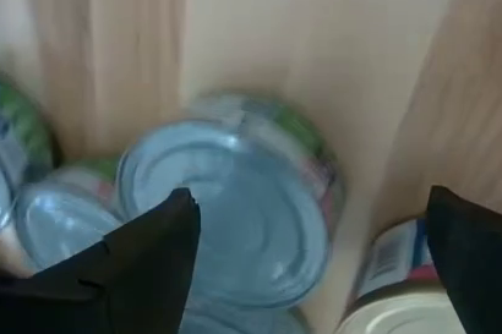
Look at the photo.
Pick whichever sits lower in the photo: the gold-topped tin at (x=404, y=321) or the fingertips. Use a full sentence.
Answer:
The gold-topped tin at (x=404, y=321) is lower in the photo.
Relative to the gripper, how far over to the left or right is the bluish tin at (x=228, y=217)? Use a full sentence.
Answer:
Centering the tool tip on the bluish tin at (x=228, y=217) calls for a sideways translation of 0.027 metres to the left.
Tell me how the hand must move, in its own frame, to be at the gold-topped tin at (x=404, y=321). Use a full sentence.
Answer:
Measured from the fingertips in the tool frame, the gold-topped tin at (x=404, y=321) lies 0.033 metres to the right, 0.046 metres down and 0.006 metres forward.
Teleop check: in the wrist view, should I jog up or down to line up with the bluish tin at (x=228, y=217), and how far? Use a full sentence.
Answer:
Measured in the wrist cam image, the bluish tin at (x=228, y=217)'s vertical distance from the end effector's aim line is 0.022 metres down.
